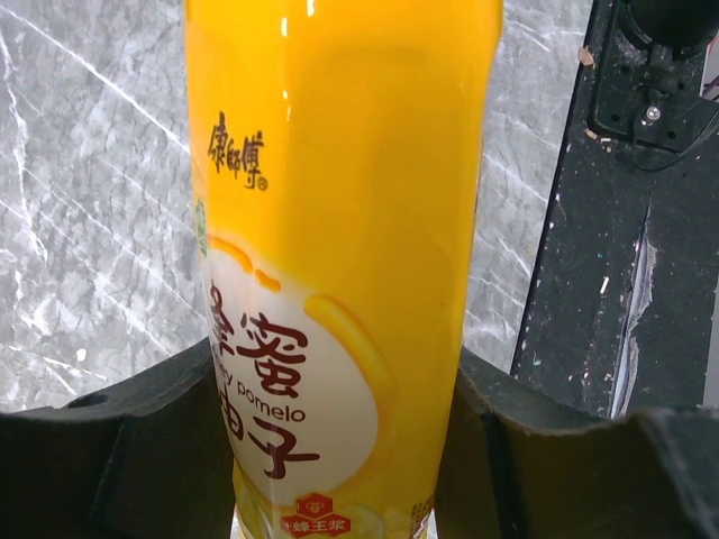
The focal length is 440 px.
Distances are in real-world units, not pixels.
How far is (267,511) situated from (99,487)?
39mm

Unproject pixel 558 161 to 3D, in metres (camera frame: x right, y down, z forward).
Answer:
(0.140, -0.077, 0.304)

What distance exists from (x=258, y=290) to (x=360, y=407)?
0.086 ft

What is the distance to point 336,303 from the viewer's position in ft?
0.211

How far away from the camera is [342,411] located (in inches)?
2.88

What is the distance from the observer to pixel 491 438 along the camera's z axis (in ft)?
0.225

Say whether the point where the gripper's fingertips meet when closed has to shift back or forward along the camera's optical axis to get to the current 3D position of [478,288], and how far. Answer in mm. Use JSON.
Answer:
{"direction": "forward", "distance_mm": 133}

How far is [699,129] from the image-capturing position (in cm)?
30.5

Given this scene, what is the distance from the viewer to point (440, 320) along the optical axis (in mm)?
72

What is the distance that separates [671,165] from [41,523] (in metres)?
0.370

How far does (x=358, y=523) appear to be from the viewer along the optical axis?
3.44 inches

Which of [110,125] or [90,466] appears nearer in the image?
[90,466]

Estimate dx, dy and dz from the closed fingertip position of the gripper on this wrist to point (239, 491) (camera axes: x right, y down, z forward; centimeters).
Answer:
(-2.0, 3.1, -5.3)

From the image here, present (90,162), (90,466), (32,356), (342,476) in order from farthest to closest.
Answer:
(90,162)
(32,356)
(342,476)
(90,466)

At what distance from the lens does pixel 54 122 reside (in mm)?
294

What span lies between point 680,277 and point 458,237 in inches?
11.50

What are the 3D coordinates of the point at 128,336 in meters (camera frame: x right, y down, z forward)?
(-0.141, 0.039, 0.268)

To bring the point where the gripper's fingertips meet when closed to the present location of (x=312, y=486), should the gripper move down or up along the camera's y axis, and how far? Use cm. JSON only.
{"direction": "down", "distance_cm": 2.2}

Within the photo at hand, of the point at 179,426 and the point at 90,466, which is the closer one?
the point at 90,466

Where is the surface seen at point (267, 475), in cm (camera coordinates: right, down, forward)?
(-1.7, 3.8, 8.2)

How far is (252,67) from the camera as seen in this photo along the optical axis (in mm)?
54

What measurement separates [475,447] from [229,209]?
0.189 feet

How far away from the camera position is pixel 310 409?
0.238 feet

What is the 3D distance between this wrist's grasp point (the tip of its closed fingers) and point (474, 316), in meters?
0.153

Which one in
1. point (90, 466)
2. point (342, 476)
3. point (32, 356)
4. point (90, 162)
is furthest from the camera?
point (90, 162)

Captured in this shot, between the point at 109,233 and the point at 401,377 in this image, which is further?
the point at 109,233

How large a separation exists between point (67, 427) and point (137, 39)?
0.340m
